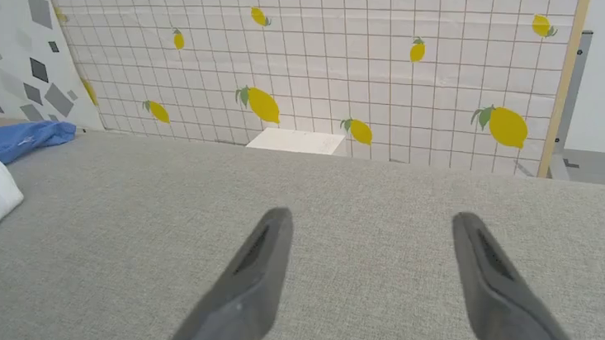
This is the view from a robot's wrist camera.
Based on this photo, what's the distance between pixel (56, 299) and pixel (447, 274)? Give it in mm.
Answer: 280 millimetres.
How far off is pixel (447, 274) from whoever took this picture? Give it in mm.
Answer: 280 millimetres.
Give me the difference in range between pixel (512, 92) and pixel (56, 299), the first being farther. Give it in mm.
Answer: 484 millimetres.
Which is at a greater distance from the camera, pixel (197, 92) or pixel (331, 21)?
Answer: Pixel (197, 92).
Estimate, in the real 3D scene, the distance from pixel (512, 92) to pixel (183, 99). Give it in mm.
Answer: 828 millimetres.
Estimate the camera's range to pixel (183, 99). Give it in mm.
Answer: 1155 millimetres.
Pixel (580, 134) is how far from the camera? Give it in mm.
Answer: 949 millimetres.
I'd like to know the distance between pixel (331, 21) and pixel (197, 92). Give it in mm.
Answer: 428 millimetres.
